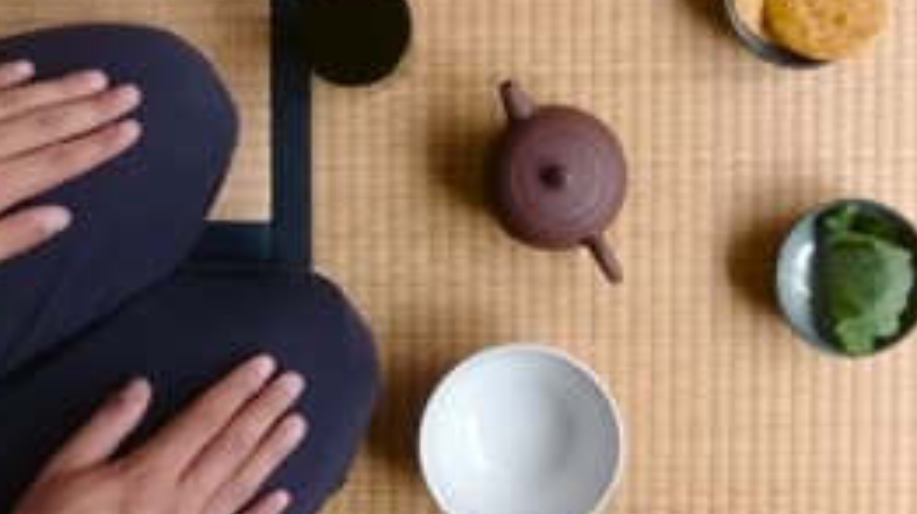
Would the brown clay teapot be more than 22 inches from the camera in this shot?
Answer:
Yes
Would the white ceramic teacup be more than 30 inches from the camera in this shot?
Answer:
Yes
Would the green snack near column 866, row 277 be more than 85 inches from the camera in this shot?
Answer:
No
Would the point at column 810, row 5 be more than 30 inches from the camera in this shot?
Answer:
Yes
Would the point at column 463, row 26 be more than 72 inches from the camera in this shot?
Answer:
No
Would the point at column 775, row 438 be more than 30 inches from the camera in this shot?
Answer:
Yes
